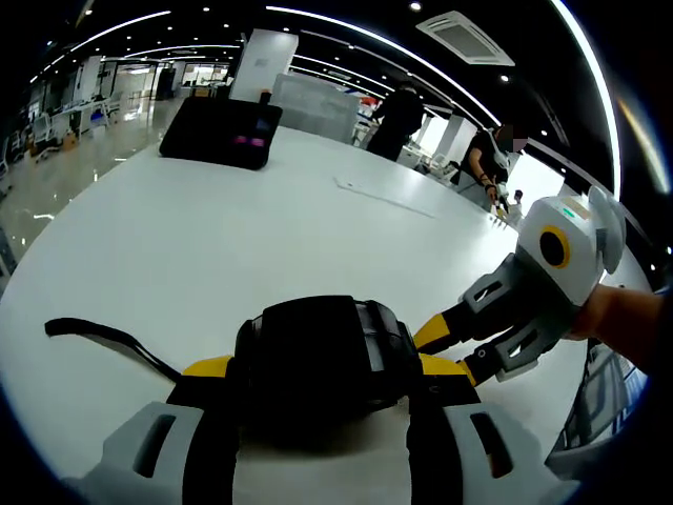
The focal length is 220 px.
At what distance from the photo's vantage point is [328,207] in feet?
1.15

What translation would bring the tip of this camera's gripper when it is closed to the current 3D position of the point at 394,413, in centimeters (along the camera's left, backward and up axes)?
(-4.4, -1.5, -6.0)

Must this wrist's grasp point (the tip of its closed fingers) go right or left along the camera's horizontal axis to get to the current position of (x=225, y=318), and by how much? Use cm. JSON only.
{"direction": "left", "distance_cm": 8.3}

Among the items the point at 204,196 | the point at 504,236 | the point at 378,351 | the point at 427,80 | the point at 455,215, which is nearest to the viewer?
the point at 378,351

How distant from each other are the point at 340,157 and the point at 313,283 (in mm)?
591

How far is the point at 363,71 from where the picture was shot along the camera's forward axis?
13.967 feet

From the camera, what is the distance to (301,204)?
0.33 metres

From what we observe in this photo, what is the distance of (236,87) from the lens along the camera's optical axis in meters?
2.83

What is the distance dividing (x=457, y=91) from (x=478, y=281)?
19.833 ft

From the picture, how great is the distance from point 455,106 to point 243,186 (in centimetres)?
642.4

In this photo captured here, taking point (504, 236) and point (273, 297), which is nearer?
point (273, 297)

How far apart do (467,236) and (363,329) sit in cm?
60.3

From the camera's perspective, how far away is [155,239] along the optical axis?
0.577 ft

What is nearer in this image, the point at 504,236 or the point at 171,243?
the point at 171,243

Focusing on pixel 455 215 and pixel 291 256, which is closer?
pixel 291 256

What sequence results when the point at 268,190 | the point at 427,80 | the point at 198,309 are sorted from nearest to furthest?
the point at 198,309 < the point at 268,190 < the point at 427,80

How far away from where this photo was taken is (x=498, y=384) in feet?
0.57

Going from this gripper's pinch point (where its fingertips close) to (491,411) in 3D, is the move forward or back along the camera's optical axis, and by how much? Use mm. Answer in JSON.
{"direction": "back", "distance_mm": 68}

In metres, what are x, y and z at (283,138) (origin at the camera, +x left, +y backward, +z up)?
(0.161, -0.669, 0.400)

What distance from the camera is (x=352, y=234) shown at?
31.2 cm

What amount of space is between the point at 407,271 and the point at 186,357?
267 mm

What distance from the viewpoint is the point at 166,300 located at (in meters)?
0.14

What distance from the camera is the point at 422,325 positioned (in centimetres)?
21.7

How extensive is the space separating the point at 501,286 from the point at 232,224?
271 millimetres

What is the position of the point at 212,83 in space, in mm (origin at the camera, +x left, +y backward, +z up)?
(2675, -3360, 3914)

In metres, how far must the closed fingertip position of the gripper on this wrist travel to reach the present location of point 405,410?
0.08

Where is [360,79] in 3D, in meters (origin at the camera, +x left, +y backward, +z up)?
(-0.805, -4.650, 4.851)
